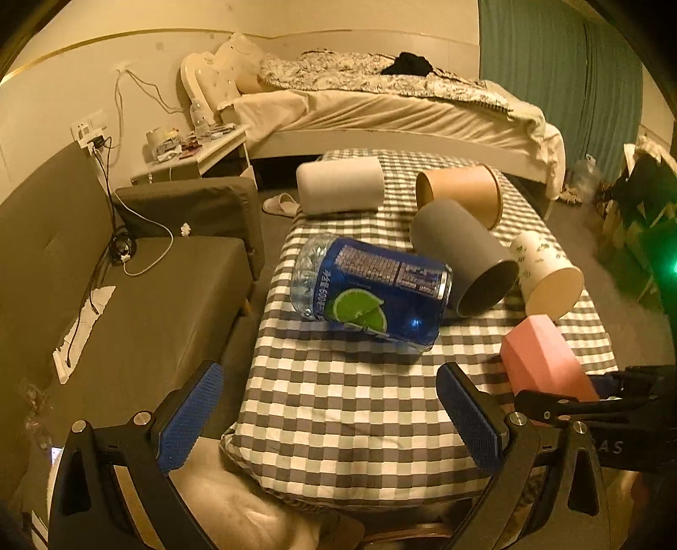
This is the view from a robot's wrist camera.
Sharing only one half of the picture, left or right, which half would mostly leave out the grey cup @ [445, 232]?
Left.
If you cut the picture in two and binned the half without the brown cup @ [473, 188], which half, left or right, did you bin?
Left.
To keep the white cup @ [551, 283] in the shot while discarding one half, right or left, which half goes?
Left.
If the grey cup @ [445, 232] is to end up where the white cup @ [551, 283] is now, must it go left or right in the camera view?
Right.
